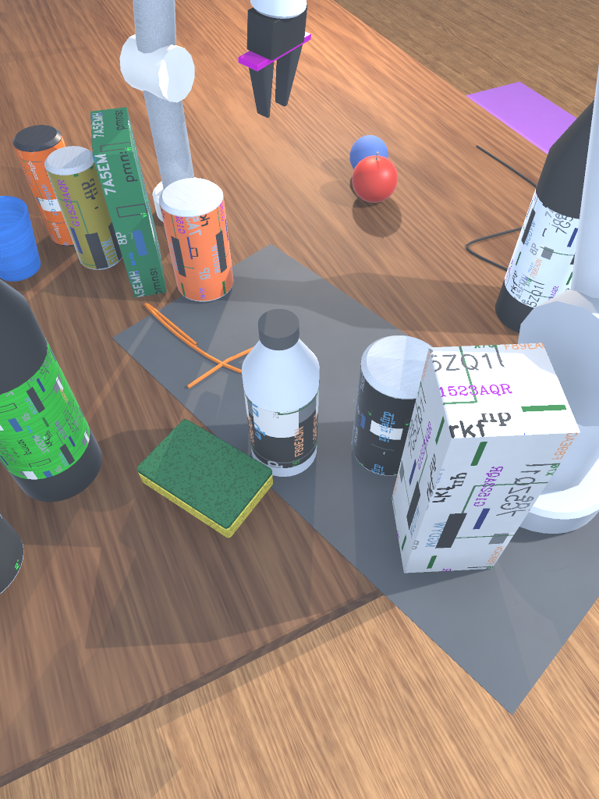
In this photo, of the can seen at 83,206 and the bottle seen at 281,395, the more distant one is the can.
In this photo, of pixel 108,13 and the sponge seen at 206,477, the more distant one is pixel 108,13.
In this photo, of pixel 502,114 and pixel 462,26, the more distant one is pixel 462,26.
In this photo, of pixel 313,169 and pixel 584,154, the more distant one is pixel 313,169.
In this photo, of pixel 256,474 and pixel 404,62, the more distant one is pixel 404,62.
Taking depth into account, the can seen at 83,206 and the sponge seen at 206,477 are 34.7 cm apart.
